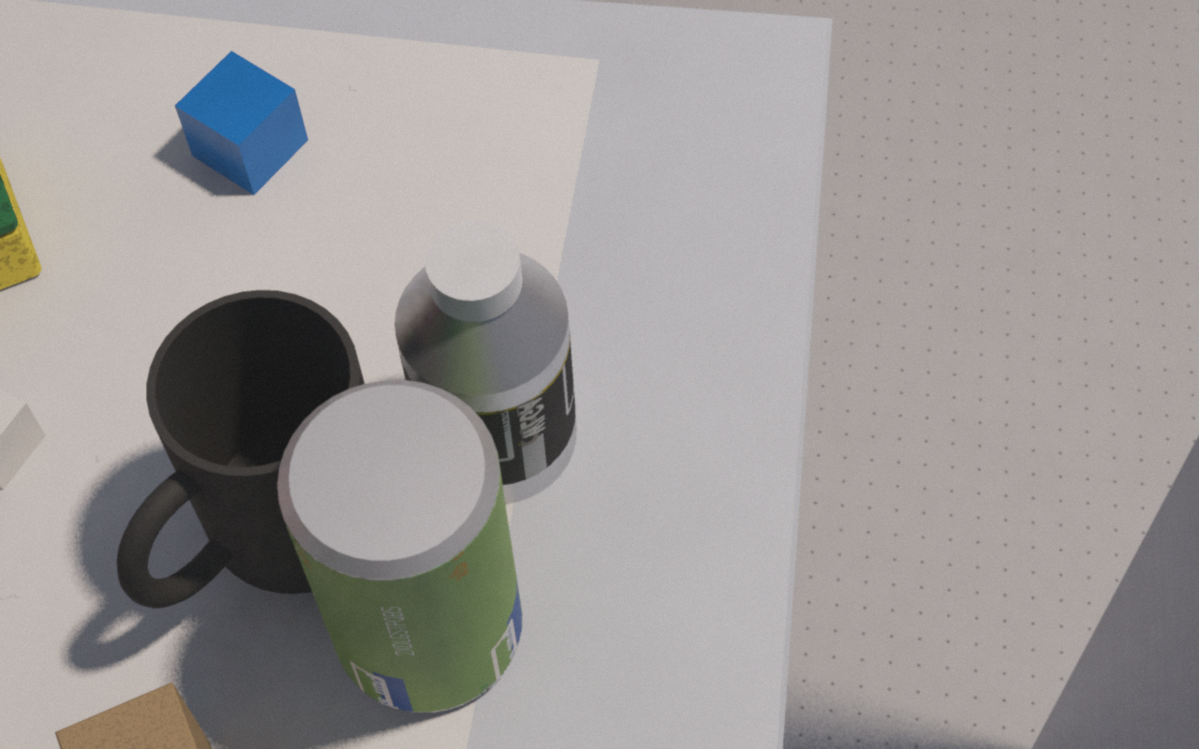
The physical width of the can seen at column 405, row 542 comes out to 2.5 in.
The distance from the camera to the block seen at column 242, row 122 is 29.1 in.
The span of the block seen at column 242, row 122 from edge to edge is 1.8 in.
